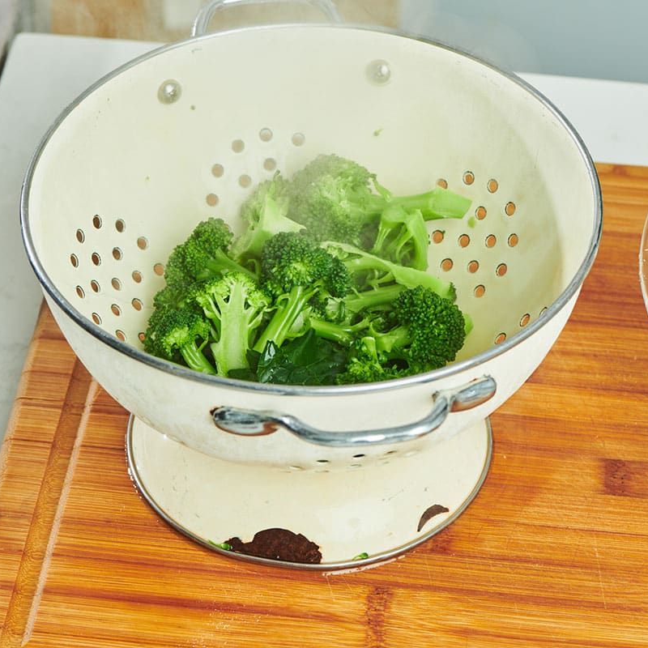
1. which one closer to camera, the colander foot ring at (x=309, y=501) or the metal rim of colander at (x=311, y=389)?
The metal rim of colander.
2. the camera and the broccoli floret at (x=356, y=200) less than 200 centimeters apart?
Yep.
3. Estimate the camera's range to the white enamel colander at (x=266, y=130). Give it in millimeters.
702 millimeters.
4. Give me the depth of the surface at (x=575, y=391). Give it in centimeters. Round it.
67 centimeters.
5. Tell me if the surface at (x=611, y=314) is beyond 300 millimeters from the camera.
Yep.
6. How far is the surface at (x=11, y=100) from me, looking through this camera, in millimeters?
826 millimeters.
